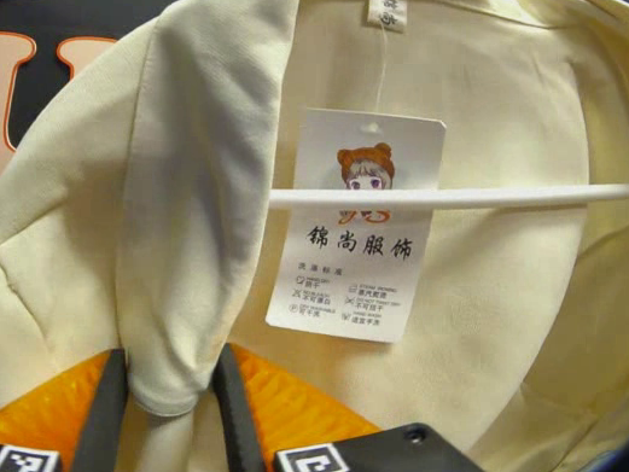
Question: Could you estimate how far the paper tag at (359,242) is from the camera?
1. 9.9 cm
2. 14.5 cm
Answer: 2. 14.5 cm

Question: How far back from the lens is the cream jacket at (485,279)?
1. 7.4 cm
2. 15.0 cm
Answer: 2. 15.0 cm

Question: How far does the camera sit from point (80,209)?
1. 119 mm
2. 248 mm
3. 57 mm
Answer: 1. 119 mm

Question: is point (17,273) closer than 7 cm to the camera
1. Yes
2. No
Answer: 2. No

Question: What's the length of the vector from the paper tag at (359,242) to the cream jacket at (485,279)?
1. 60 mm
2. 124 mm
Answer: 1. 60 mm

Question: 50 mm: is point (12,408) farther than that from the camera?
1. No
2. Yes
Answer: 2. Yes

